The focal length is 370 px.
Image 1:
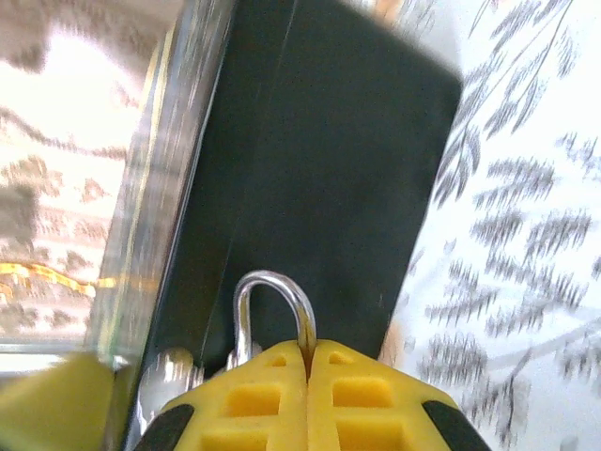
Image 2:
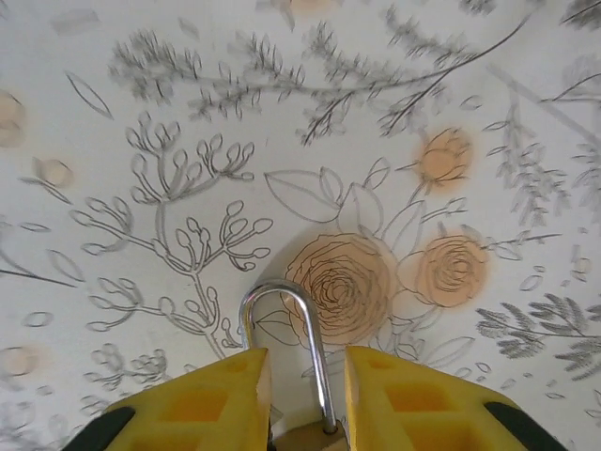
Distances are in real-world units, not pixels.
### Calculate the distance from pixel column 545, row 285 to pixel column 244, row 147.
5 inches.

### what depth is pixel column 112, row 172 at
4 inches.

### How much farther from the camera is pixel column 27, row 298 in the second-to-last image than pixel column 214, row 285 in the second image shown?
19 inches.

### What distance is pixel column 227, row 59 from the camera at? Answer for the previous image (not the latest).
4 inches.

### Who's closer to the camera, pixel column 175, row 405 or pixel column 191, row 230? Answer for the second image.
Pixel column 175, row 405.

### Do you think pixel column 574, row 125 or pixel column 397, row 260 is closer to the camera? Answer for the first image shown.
Pixel column 574, row 125.

